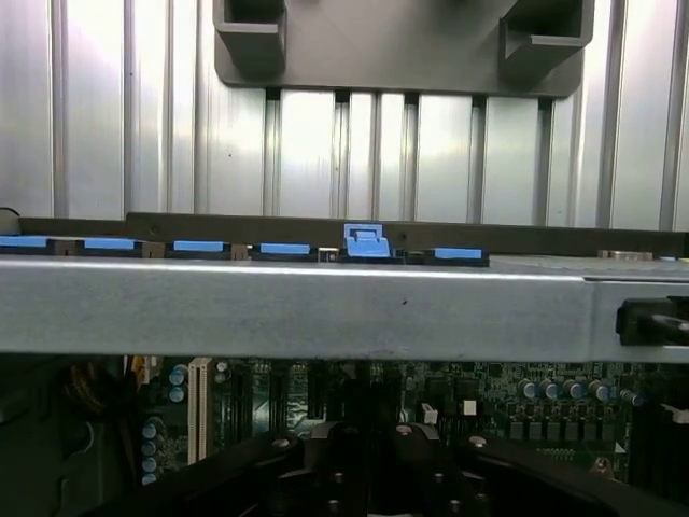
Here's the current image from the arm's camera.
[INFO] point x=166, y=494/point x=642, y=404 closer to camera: point x=166, y=494
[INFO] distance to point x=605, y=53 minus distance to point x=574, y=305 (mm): 167
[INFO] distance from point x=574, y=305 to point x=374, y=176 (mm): 178
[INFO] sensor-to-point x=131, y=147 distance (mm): 241
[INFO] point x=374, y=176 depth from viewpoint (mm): 246
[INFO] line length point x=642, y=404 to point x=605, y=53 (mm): 205
